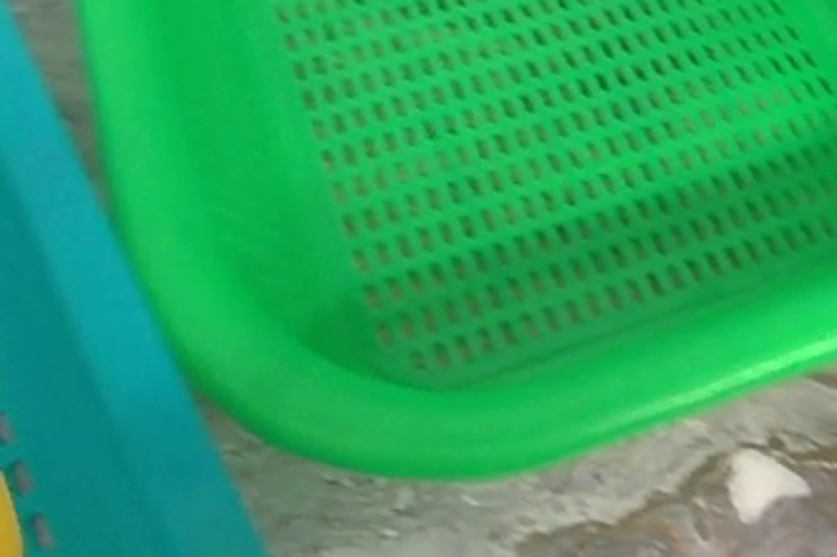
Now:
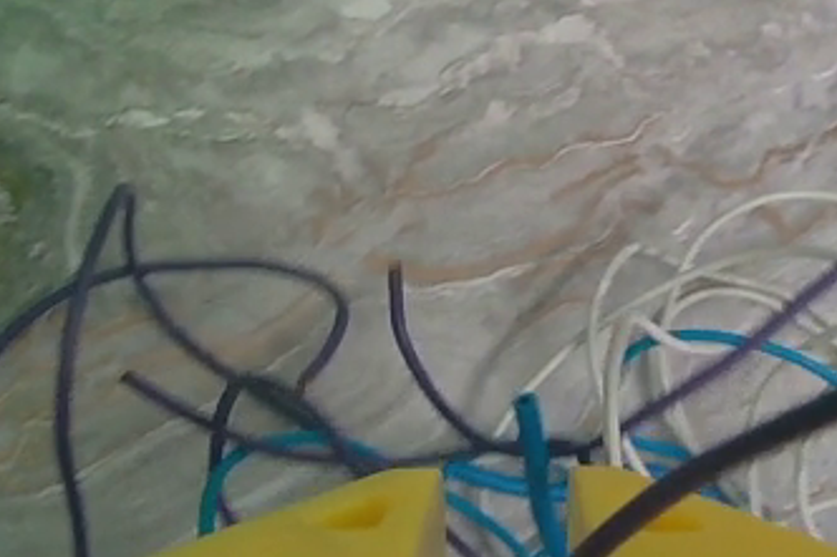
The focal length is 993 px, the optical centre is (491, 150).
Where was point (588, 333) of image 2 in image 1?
out of view
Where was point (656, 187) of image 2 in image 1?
out of view
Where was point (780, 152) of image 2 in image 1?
out of view
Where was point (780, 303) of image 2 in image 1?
out of view
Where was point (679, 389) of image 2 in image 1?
out of view
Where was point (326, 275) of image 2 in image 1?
out of view
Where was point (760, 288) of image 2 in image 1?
out of view
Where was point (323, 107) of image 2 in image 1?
out of view
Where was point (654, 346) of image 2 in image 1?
out of view
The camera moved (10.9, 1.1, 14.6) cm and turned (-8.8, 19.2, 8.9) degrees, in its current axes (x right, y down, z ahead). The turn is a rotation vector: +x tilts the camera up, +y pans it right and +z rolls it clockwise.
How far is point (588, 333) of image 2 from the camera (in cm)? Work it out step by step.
In image 1: out of view, so can't triangulate
Depth ≈ 18.6 cm
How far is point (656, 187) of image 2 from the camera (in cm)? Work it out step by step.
In image 1: out of view, so can't triangulate
Depth ≈ 20.4 cm
